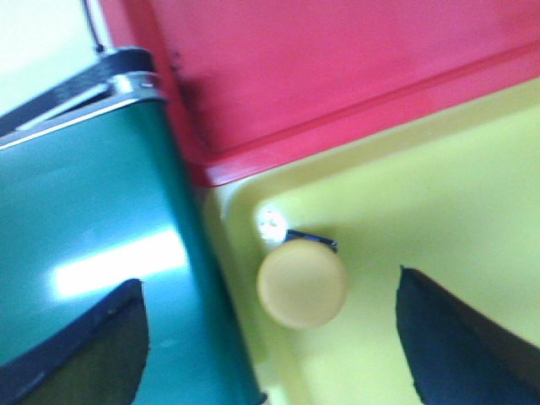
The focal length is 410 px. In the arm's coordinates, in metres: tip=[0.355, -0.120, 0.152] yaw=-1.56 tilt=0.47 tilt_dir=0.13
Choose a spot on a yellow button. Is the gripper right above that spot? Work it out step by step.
Yellow button: pixel (301, 284)
Where the gripper would land: (285, 283)
Error right in the picture ~ 0.006 m
Error up in the picture ~ 0.000 m
Picture right, in the arm's axes = (cos(yaw), sin(yaw)) = (cos(-1.56), sin(-1.56)) = (0.011, -1.000)
Picture up, in the arm's axes = (-sin(yaw), cos(yaw)) = (1.000, 0.011)
Move = error right * picture right + error up * picture up = 0.006 * (0.011, -1.000) + 0.000 * (1.000, 0.011) = (0.000, -0.006) m
Target = tip + move = (0.355, -0.120) + (0.000, -0.006) = (0.355, -0.126) m
Distance to move = sqrt(0.000**2 + (-0.006)**2) = 0.006 m
Lined up (within 0.02 m)? 0.006 < 0.02, so yes
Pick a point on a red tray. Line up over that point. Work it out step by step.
Red tray: pixel (337, 68)
Where the gripper would land: (285, 283)
Error right in the picture ~ 0.031 m
Error up in the picture ~ 0.120 m
Picture right, in the arm's axes = (cos(yaw), sin(yaw)) = (cos(-1.56), sin(-1.56)) = (0.011, -1.000)
Picture up, in the arm's axes = (-sin(yaw), cos(yaw)) = (1.000, 0.011)
Move = error right * picture right + error up * picture up = 0.031 * (0.011, -1.000) + 0.120 * (1.000, 0.011) = (0.120, -0.030) m
Target = tip + move = (0.355, -0.120) + (0.120, -0.030) = (0.475, -0.150) m
Distance to move = sqrt(0.120**2 + (-0.030)**2) = 0.124 m
Lined up before moving (within 0.02 m)? 0.124 >= 0.02, so no
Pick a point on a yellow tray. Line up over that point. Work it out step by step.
Yellow tray: pixel (439, 194)
Where the gripper would land: (285, 283)
Error right in the picture ~ 0.088 m
Error up in the picture ~ 0.043 m
Picture right, in the arm's axes = (cos(yaw), sin(yaw)) = (cos(-1.56), sin(-1.56)) = (0.011, -1.000)
Picture up, in the arm's axes = (-sin(yaw), cos(yaw)) = (1.000, 0.011)
Move = error right * picture right + error up * picture up = 0.088 * (0.011, -1.000) + 0.043 * (1.000, 0.011) = (0.044, -0.088) m
Target = tip + move = (0.355, -0.120) + (0.044, -0.088) = (0.399, -0.208) m
Distance to move = sqrt(0.044**2 + (-0.088)**2) = 0.098 m
Lined up before moving (within 0.02 m)? 0.098 >= 0.02, so no
